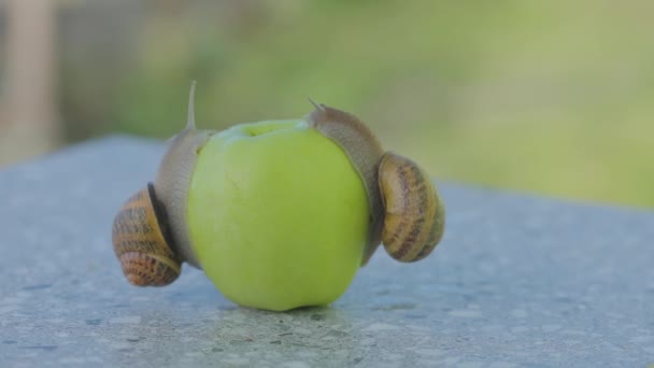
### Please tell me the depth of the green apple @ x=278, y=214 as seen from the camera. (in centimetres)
63.9cm

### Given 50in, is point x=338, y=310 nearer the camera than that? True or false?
True

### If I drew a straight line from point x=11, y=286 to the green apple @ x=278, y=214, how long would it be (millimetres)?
124mm

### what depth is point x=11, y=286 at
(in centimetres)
70.0cm

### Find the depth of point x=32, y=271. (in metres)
0.725m

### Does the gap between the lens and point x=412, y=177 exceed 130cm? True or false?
False

